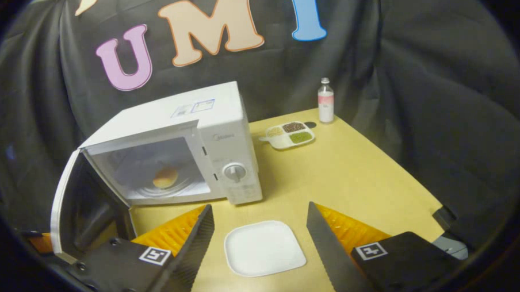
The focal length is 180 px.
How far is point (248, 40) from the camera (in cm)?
61.8
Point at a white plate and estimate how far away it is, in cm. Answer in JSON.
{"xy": [266, 248], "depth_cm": 29.6}
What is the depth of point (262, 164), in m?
0.539
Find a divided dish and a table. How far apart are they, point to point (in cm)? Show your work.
Divided dish: at (289, 134), depth ≈ 63.7 cm
Table: at (359, 179), depth ≈ 39.9 cm
Gap across the image ≈ 19.2 cm
Depth gap = 63.7 - 39.9 = 23.8 cm
Total distance = √(gap across the image² + depth gap²) = √(19.2² + 23.8²) = 30.6 cm
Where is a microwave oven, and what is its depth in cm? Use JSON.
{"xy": [176, 149], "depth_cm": 58.2}
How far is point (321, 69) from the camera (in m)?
0.716
